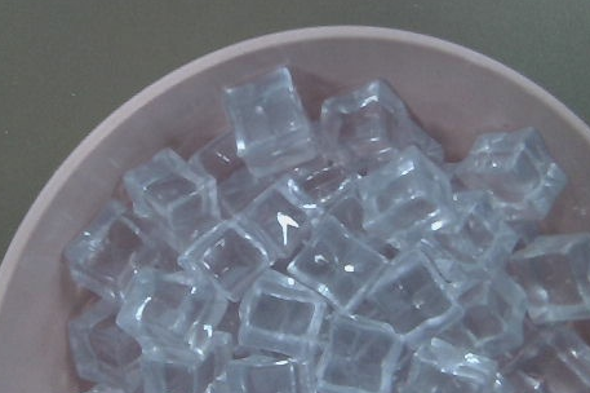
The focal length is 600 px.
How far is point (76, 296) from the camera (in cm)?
18.9
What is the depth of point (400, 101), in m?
0.20
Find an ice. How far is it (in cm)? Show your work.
Pixel: (560, 274)
Edge pixels: (545, 235), (576, 319)
Size in the image = sqrt((576 - 545)**2 + (319 - 235)**2) = 90 px
Real size ~ 2.9 cm
Distance from the camera = focal length * real size / size in the image = 600 * 2.9 / 90 = 19.3 cm
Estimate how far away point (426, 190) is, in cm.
18.9
